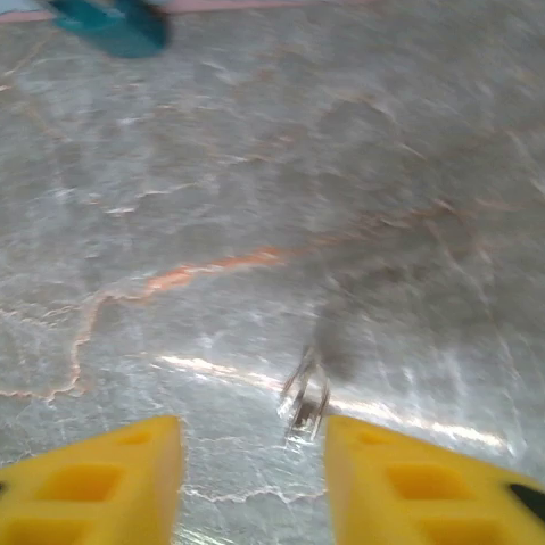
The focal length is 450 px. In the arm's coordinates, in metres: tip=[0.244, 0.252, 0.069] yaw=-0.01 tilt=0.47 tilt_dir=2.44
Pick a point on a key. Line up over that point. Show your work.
Key: at (305, 397)
Going straight down, the gripper lands at: (315, 351)
Error right in the image ≈ -0.004 m
Error up in the image ≈ -0.016 m
Image right, in the arm's axes = (cos(yaw), sin(yaw)) = (cos(-0.01), sin(-0.01)) = (1.000, -0.010)
Image up, in the arm's axes = (-sin(yaw), cos(yaw)) = (0.010, 1.000)
Move = error right * image right + error up * image up = -0.004 * (1.000, -0.010) + (-0.016) * (0.010, 1.000) = (-0.004, -0.016) m
New position = tip + move = (0.244, 0.252) + (-0.004, -0.016) = (0.240, 0.236) m
Distance to move = sqrt((-0.004)^2 + (-0.016)^2) = 0.016 m
Lined up to begin with (within 0.02 m)? 0.016 < 0.02, so yes
